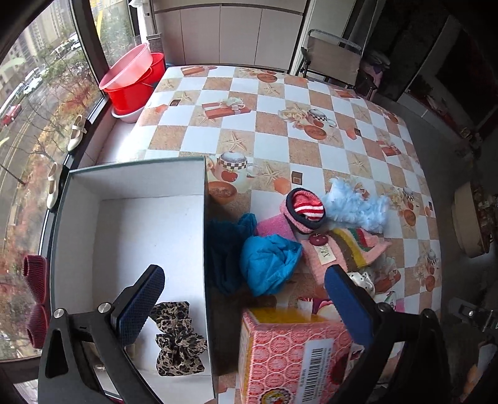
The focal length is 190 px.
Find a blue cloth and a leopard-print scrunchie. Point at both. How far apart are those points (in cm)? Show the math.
Blue cloth: pixel (269, 264), depth: about 19.9 cm
Leopard-print scrunchie: pixel (179, 339), depth: about 15.6 cm
Difference in the image plane: about 11.9 cm
Depth difference = 19.9 - 15.6 = 4.3 cm
Distance = sqrt(difference in the image plane^2 + depth difference^2) = sqrt(11.9^2 + 4.3^2) = 12.7 cm
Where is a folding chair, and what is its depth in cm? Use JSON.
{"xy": [333, 59], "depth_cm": 84.0}
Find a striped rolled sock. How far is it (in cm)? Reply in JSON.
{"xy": [306, 211], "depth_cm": 23.6}
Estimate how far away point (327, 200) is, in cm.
26.7
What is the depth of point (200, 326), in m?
0.22
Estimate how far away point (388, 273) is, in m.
0.27
